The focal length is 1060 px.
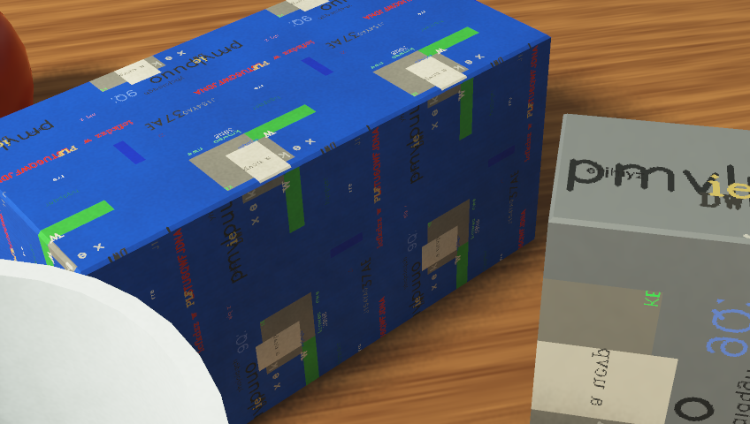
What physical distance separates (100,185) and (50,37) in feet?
0.71

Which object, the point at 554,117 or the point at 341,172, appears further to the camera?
the point at 554,117

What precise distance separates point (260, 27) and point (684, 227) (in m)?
0.13

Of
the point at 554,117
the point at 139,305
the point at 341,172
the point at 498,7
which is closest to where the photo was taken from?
the point at 139,305

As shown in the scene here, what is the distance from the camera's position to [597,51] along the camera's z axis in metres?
0.40

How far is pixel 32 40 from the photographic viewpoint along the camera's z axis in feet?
1.39

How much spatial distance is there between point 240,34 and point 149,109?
39 mm

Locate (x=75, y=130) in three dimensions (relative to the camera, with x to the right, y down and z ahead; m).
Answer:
(-0.070, -0.019, 0.248)

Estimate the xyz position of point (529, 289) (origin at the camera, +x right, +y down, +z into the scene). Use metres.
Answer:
(0.044, 0.022, 0.303)

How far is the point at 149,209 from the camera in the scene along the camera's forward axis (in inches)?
8.80

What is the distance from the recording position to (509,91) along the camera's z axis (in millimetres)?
275

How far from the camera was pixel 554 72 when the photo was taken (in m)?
0.39

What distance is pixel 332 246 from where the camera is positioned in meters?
0.26

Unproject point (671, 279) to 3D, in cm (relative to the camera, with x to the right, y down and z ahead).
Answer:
(5.8, 1.3, 20.6)

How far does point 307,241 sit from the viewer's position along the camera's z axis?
249mm

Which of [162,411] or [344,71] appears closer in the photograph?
[162,411]

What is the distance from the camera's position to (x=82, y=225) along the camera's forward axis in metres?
0.22

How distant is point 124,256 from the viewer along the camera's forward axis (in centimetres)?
21.4

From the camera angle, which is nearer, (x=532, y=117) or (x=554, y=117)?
(x=532, y=117)

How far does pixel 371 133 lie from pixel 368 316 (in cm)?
5.7

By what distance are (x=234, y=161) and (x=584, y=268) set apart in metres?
0.08

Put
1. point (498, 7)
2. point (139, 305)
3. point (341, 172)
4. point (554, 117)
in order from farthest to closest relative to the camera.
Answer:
point (498, 7) > point (554, 117) > point (341, 172) > point (139, 305)

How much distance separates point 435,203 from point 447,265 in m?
0.03
